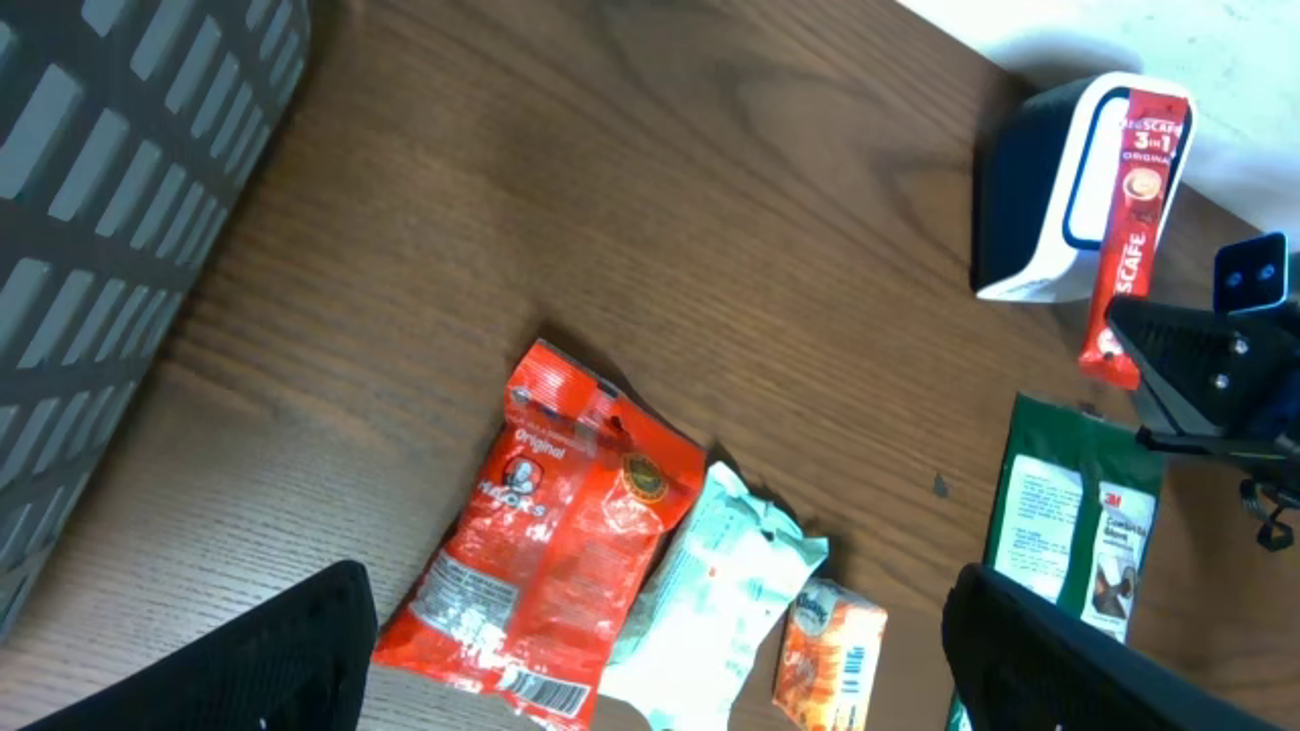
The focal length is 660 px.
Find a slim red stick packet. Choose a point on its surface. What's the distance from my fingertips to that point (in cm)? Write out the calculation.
Where the fingertips would meet: pixel (647, 600), depth ≈ 9.5 cm
Slim red stick packet: pixel (1158, 112), depth ≈ 35.0 cm
Ahead = object depth - fingertip depth = 35.0 - 9.5 = 25.5 cm
Right of the fingertips ≈ 27.2 cm
Down from the fingertips ≈ -17.0 cm
Distance = √(ahead² + right² + down²) = √(25.5² + 27.2² + (-17.0)²) = 41.0 cm
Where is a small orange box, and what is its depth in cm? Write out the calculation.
Pixel: (837, 620)
Edge pixels: (782, 648), (873, 666)
Span in pixels = √((873 - 782)² + (666 - 648)²) = 93 px
Real span ≈ 5.1 cm
Distance = focal length · real span / span in pixels = 660 · 5.1 / 93 = 36.2 cm
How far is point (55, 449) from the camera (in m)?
0.199
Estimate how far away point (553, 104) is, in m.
0.341
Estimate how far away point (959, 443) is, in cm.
41.8
